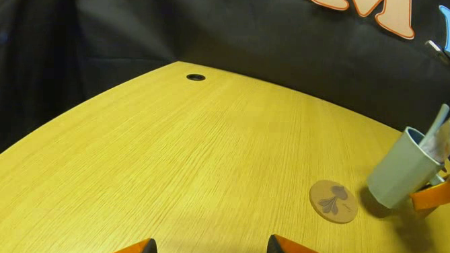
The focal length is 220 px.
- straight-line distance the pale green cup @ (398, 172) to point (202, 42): 63.0cm
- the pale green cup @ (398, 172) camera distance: 20.8cm
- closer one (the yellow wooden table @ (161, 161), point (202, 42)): the yellow wooden table @ (161, 161)
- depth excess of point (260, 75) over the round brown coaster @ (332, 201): 39.5cm
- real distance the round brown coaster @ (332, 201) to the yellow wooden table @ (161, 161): 24.9cm
